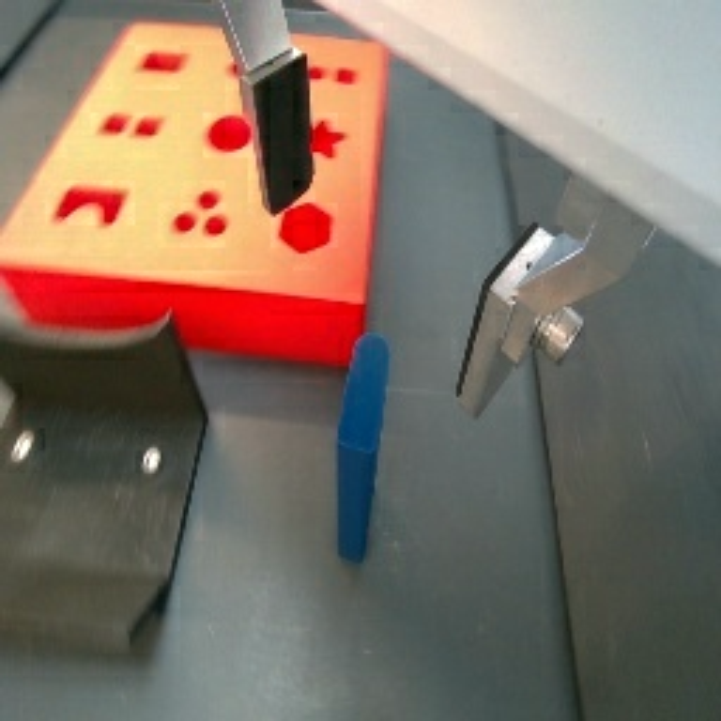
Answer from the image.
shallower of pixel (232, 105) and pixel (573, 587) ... Pixel (573, 587)
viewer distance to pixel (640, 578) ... 20.2 cm
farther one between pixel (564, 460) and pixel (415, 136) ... Pixel (415, 136)
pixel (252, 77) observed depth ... 13.1 cm
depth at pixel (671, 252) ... 24.3 cm
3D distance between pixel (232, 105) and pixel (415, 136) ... 16.7 cm
